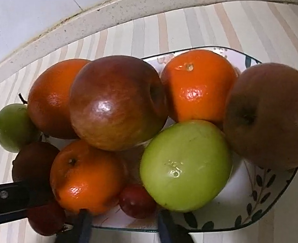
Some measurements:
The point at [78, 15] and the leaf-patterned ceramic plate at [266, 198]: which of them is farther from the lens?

the point at [78, 15]

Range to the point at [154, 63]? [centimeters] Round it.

20 centimeters

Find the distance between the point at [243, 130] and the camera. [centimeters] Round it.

9 centimeters

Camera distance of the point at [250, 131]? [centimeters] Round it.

9 centimeters

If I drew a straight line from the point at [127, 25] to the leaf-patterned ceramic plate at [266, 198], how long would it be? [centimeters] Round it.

28 centimeters

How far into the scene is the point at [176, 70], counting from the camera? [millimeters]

140 millimeters

